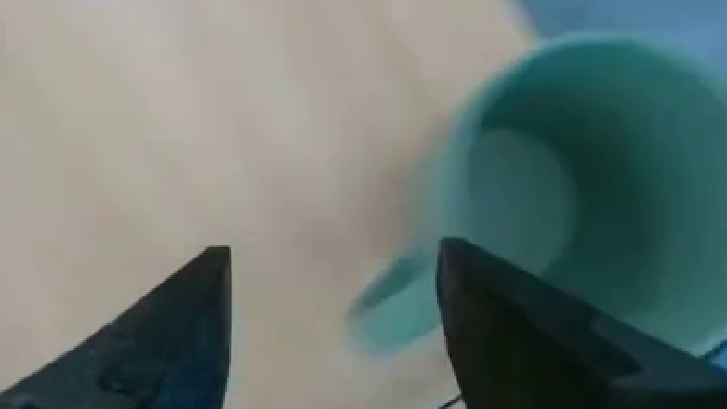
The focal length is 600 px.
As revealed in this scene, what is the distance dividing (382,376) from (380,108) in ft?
0.562

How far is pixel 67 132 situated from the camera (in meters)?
0.375

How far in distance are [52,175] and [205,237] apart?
4.27 inches

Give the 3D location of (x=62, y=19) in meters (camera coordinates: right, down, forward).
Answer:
(-0.201, -0.124, 0.377)

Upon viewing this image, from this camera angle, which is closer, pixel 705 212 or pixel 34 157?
pixel 705 212

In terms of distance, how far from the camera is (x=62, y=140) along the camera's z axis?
37.4 centimetres

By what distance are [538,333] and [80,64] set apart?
14.99 inches

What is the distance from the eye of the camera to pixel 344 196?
0.397 meters

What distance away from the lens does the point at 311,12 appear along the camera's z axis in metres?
0.398

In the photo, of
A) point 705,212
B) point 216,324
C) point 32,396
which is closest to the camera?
point 32,396

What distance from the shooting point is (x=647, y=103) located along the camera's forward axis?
186 millimetres

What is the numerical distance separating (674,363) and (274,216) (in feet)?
1.096

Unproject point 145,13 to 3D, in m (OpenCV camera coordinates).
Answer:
(-0.145, -0.128, 0.385)

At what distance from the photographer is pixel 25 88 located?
1.220 ft

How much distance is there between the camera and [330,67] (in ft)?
1.308

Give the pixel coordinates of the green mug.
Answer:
(618, 196)

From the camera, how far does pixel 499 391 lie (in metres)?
0.088

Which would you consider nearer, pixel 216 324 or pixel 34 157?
pixel 216 324
